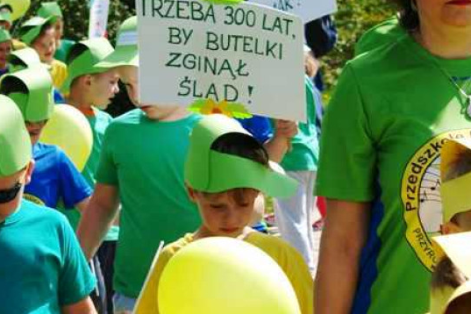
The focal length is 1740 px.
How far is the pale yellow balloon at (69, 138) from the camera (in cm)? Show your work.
Endpoints: (54, 104), (81, 171)
True size ≈ 35.1 cm
Size in pixels = √((81 - 54)² + (171 - 104)²) = 72 px
Distance = focal length × true size / size in pixels = 1740 × 35.1 / 72 = 848.2 cm
